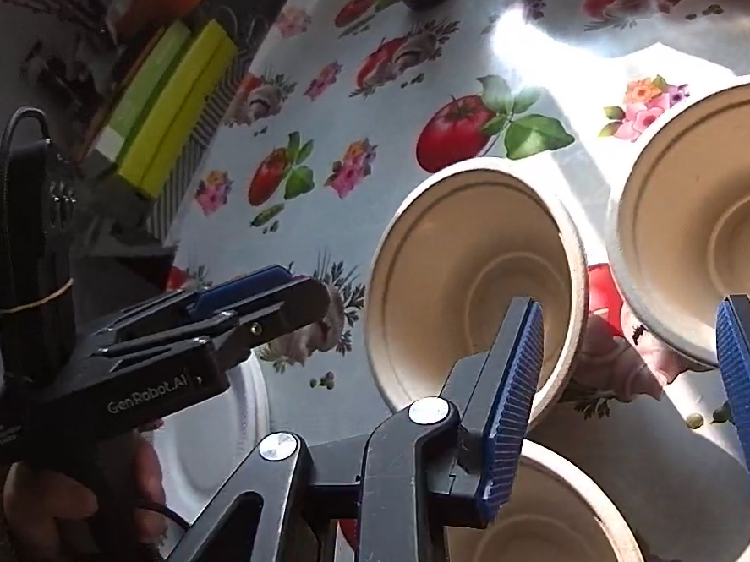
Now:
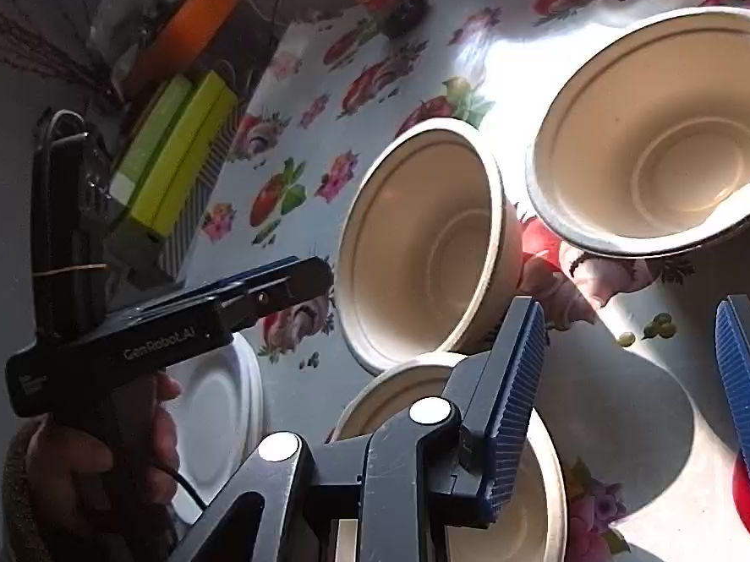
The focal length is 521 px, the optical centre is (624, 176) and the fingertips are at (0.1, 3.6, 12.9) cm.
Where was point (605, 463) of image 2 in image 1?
[666, 540]
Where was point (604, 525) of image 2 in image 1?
out of view
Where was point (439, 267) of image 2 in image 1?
[479, 308]
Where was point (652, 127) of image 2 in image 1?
[733, 190]
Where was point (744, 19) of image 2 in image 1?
out of view
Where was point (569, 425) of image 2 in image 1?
[630, 499]
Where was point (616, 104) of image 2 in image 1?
[699, 162]
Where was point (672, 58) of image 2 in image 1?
out of view
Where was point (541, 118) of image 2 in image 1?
[623, 180]
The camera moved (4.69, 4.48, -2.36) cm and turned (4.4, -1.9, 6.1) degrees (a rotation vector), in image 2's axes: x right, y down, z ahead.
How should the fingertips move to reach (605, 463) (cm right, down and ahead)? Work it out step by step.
In image 1: (666, 540)
Lens distortion: too large to triangulate
Depth by eye ~ 18.8 cm
Right of the camera ~ -0.8 cm
Down from the camera ~ 11.6 cm
From the fingertips = (right, down, depth) - fingertips = (-0.8, 11.6, 18.8) - (0.1, 3.6, 12.9) = (-0.9, 8.0, 5.9) cm
Between the fingers? no
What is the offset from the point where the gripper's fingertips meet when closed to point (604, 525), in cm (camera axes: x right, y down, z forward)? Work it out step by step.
In image 1: out of view, so can't triangulate
Depth by eye ~ 17.2 cm
Right of the camera ~ -0.8 cm
Down from the camera ~ 13.8 cm
From the fingertips = (right, down, depth) - fingertips = (-0.8, 13.8, 17.2) - (0.1, 3.6, 12.9) = (-0.9, 10.2, 4.3) cm
Between the fingers? no
